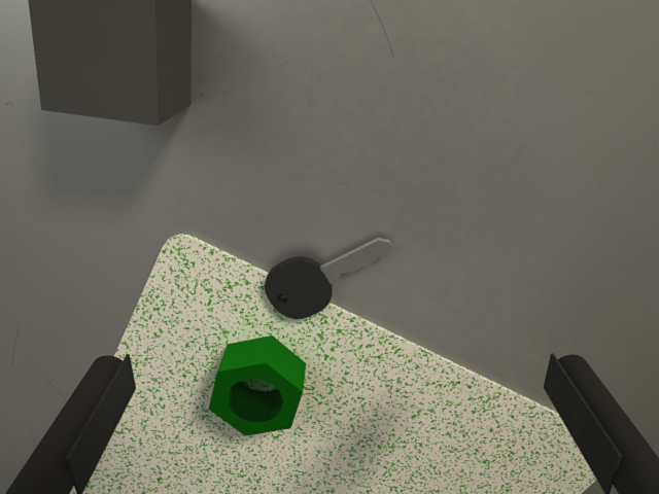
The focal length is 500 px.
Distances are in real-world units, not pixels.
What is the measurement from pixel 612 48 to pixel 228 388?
167 mm

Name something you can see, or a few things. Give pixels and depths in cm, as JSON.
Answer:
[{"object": "nut", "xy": [252, 402], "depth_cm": 20.0}, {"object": "key", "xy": [315, 279], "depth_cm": 17.9}, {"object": "cube", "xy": [113, 58], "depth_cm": 12.5}]

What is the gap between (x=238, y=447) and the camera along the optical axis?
22.1 centimetres

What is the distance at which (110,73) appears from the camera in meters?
0.13

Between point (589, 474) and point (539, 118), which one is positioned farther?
point (589, 474)

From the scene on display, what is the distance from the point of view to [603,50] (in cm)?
14.9

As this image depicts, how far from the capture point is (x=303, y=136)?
6.40 inches

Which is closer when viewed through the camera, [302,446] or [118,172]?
[118,172]

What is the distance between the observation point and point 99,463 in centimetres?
22.9

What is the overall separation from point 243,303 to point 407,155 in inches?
3.18

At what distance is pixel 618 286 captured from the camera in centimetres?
18.2

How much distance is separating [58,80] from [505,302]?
0.522 ft

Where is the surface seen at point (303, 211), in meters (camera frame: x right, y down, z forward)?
(-0.009, -0.012, 0.174)

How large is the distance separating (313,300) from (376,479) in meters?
0.10

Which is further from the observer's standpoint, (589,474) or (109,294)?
(589,474)

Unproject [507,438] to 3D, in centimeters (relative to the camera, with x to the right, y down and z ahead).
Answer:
(7.5, 8.2, 21.4)

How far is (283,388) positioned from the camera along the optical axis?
18.4 cm

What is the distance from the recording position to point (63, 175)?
0.17 m
